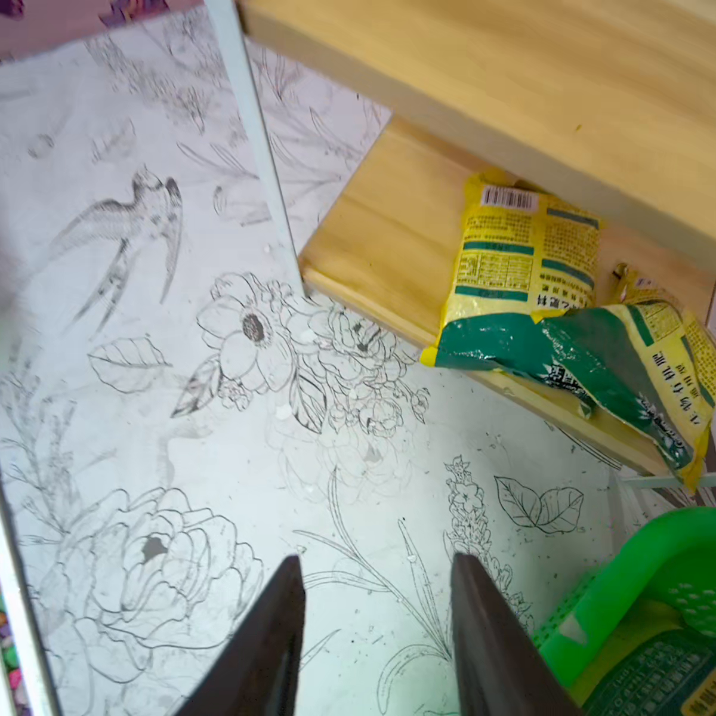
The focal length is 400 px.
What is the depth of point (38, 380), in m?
0.290
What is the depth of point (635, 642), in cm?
19.8
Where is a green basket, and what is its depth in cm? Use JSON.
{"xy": [703, 560], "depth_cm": 22.3}
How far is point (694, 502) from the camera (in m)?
0.301
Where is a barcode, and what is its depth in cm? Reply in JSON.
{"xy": [508, 197], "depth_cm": 28.6}
